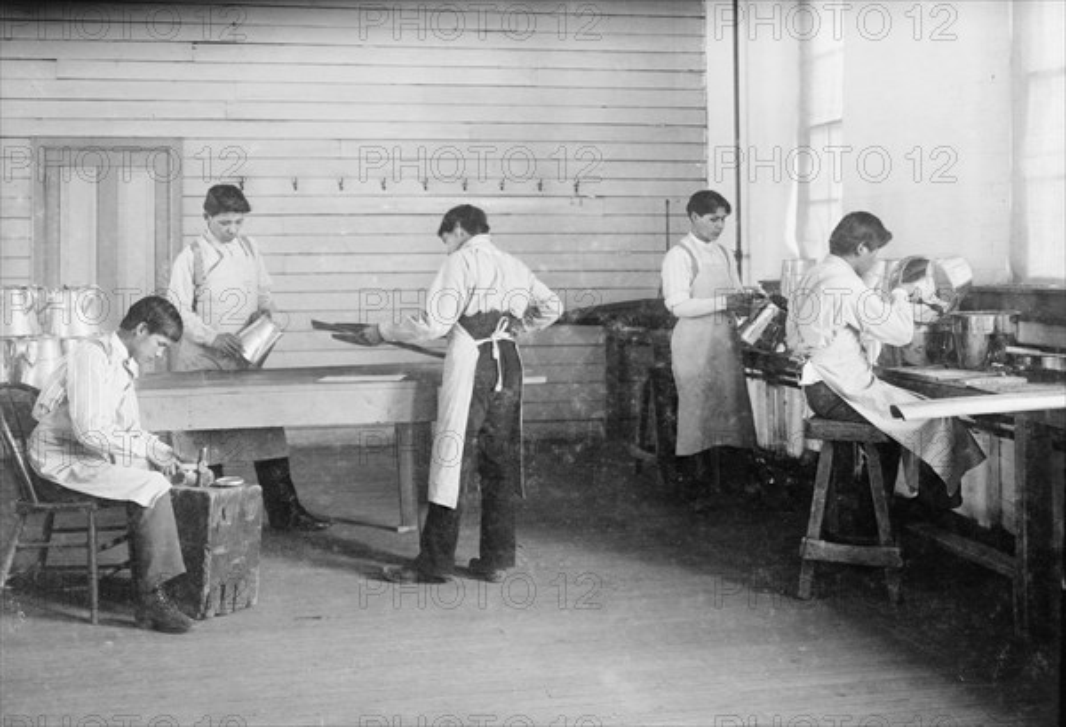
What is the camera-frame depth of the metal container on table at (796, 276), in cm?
679.7
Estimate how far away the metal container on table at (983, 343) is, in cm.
478.5
